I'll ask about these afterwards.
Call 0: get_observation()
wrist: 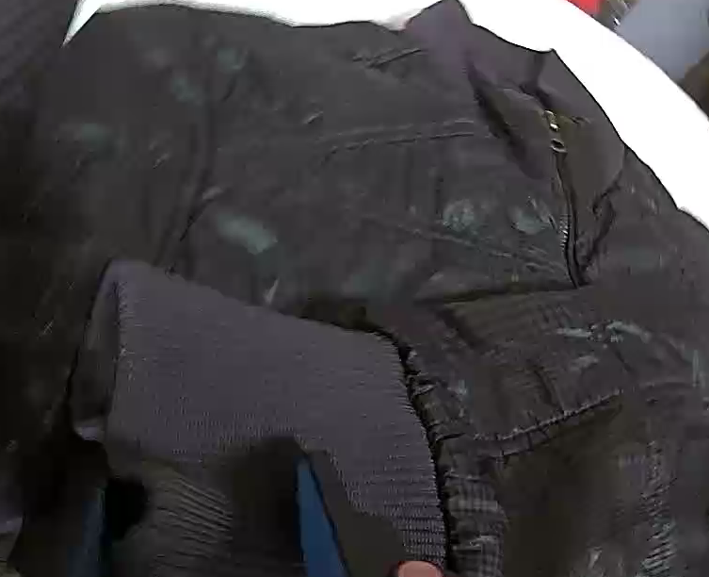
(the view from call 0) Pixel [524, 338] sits 198 mm from the camera.
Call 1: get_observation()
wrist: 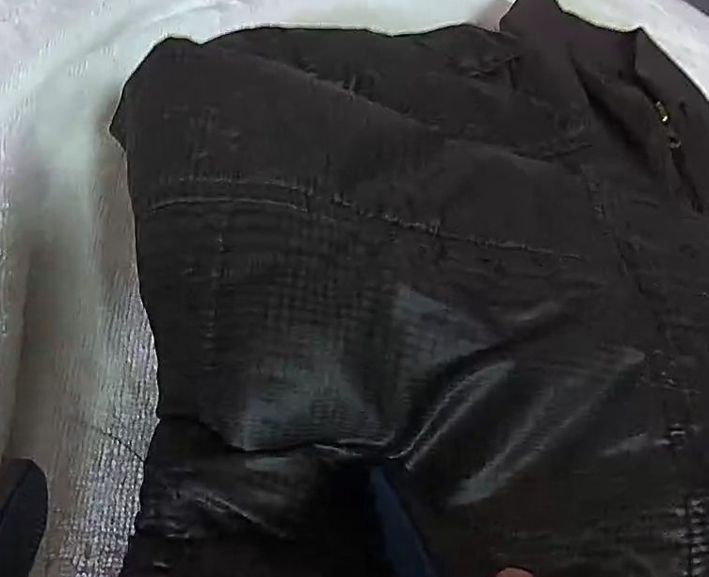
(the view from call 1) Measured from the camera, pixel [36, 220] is 158 mm away.
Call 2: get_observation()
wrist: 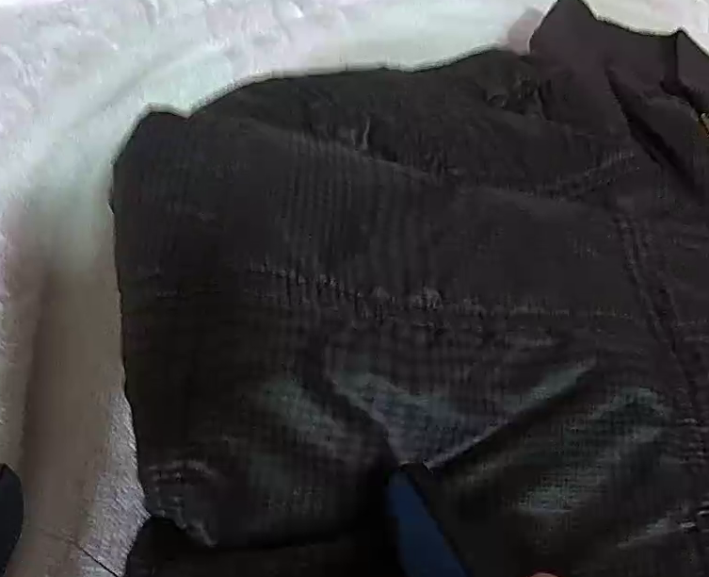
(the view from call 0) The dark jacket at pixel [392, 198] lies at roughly 220 mm from the camera.
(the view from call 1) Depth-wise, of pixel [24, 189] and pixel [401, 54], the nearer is pixel [24, 189].
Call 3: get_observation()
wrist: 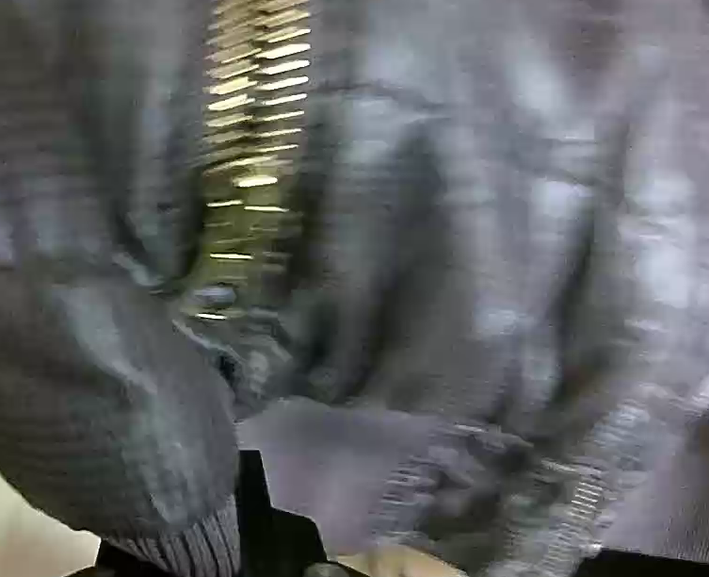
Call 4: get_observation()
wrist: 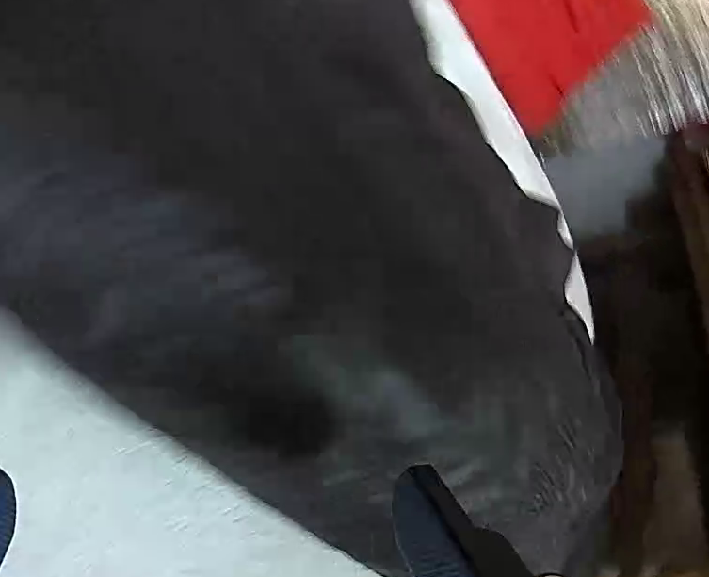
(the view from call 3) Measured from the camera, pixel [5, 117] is 51 mm away.
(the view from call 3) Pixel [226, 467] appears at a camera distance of 71 mm.
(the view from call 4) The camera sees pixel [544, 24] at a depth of 762 mm.
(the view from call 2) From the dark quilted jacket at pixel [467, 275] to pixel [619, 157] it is 109 mm.
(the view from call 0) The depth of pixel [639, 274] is 267 mm.
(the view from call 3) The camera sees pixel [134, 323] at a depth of 60 mm.
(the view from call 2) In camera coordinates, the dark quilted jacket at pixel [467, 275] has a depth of 150 mm.
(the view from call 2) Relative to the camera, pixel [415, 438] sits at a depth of 122 mm.
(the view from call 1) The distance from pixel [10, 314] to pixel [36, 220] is 36 mm.
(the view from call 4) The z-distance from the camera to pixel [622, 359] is 1093 mm.
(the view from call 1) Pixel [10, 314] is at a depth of 136 mm.
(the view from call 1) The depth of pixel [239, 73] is 162 mm.
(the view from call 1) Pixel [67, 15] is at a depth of 228 mm.
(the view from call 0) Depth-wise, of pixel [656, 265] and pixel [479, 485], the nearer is pixel [479, 485].
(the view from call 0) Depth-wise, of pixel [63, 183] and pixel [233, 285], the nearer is pixel [63, 183].
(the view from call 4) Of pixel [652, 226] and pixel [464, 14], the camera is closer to pixel [464, 14].
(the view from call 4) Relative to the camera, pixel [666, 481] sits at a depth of 860 mm.
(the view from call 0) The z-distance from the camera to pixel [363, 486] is 131 mm.
